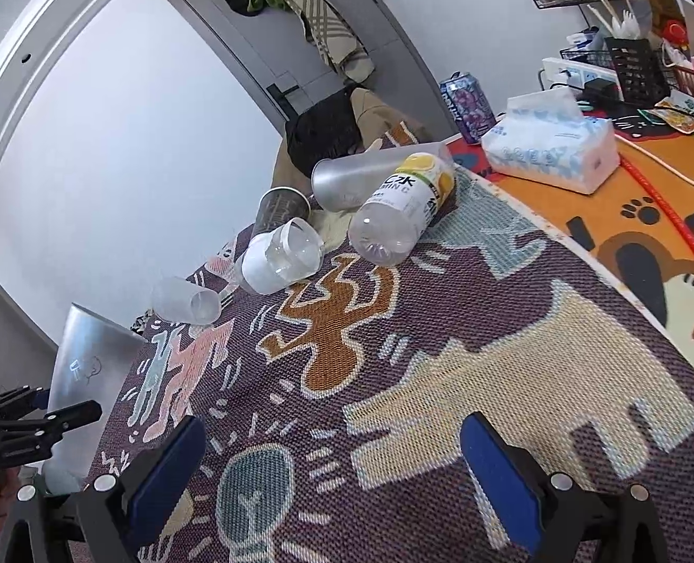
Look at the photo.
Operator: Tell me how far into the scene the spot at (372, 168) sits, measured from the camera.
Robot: 41.0 centimetres
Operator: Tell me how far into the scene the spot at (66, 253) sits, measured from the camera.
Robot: 166.7 centimetres
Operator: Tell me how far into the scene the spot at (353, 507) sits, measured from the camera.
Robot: 14.9 centimetres
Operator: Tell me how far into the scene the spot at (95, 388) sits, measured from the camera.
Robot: 19.7 centimetres
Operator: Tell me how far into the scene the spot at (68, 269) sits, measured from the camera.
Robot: 172.8 centimetres
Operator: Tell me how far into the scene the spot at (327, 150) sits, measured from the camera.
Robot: 96.4 centimetres
